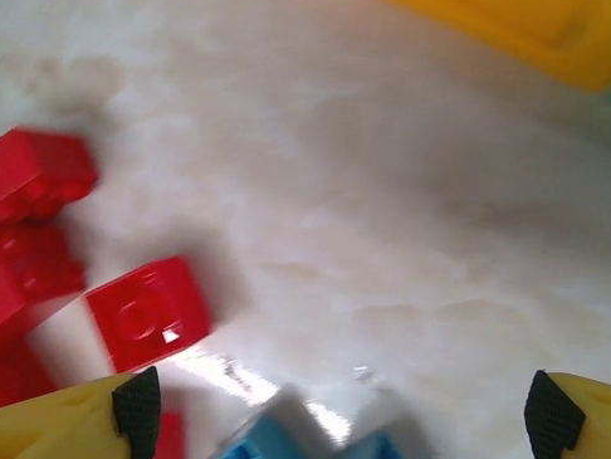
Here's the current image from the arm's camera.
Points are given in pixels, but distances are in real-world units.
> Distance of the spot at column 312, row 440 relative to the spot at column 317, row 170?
roughly 3.9 inches
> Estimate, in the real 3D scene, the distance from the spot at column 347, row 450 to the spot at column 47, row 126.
roughly 6.8 inches
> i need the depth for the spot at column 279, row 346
roughly 7.3 inches
